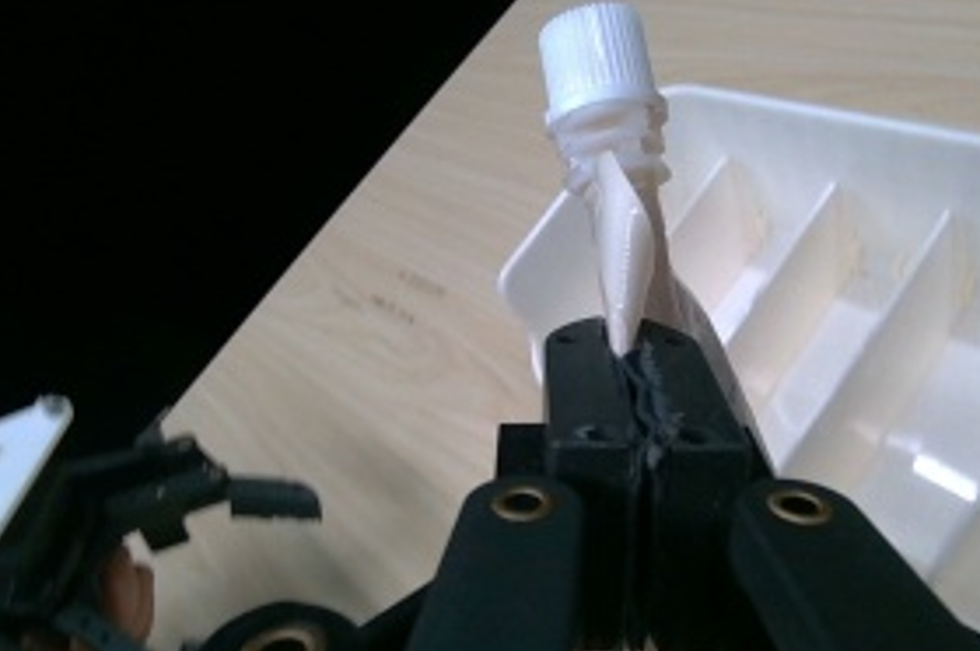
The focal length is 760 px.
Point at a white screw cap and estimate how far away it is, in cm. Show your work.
Position in the image: (593, 43)
Edges: (543, 69), (646, 48)
Size in pixels = sqrt((646 - 543)^2 + (69 - 48)^2) = 105 px
True size: about 1.4 cm
Depth = focal length * true size / size in pixels = 760 * 1.4 / 105 = 10.1 cm
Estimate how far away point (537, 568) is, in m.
0.062
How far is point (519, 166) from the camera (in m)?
0.514
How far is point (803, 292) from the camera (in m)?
0.323
